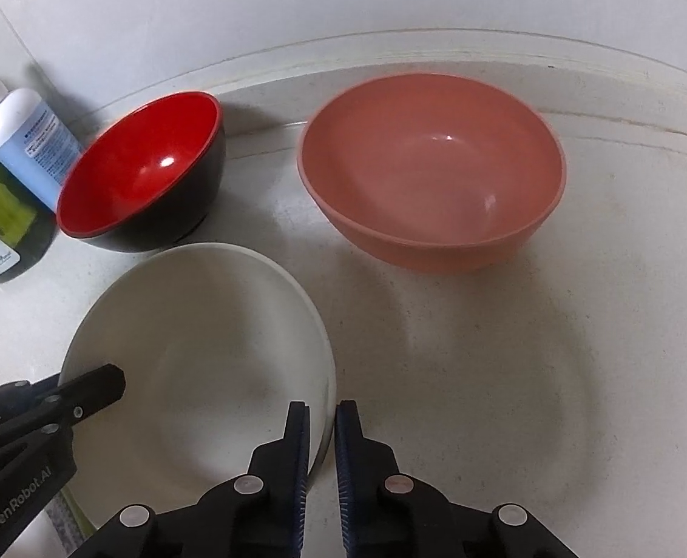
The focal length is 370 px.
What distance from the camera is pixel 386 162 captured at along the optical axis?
19.6 centimetres

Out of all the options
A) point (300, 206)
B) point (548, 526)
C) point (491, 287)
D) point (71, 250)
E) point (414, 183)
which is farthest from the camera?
point (71, 250)

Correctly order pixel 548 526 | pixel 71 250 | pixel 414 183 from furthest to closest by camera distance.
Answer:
pixel 71 250 → pixel 414 183 → pixel 548 526

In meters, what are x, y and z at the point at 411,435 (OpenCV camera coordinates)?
(0.029, 0.064, 0.143)

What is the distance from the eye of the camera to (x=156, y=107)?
204mm

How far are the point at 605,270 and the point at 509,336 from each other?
72mm

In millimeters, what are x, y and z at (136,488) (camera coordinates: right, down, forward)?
(-85, 85, 119)

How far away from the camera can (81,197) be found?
19.1cm

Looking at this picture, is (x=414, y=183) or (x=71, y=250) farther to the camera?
(x=71, y=250)

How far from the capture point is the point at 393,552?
0.198 ft

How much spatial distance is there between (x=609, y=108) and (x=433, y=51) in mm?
146

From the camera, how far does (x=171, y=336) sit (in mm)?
150

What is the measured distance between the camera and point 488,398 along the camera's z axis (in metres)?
0.145

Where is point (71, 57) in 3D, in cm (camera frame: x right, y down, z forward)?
(-19.7, -17.3, 18.7)

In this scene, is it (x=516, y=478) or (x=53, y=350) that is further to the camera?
(x=53, y=350)

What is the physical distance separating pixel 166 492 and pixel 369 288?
0.439ft

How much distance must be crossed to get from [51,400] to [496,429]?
0.179m

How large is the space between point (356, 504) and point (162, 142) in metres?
0.238

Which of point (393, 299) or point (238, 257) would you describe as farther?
point (393, 299)

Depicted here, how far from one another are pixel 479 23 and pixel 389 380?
0.226 metres

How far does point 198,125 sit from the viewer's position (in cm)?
20.3

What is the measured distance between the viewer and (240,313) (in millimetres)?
145

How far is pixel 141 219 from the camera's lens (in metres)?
0.154
